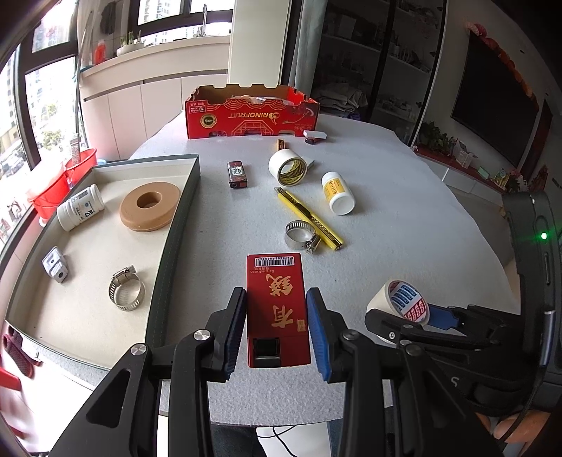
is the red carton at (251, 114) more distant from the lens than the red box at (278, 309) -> Yes.
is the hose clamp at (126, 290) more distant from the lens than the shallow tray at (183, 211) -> No.
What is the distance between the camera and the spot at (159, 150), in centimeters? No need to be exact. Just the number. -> 36
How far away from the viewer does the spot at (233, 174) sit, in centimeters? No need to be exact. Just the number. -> 29
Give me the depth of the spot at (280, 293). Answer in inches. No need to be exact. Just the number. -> 5
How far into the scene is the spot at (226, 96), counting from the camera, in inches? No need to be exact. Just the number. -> 21
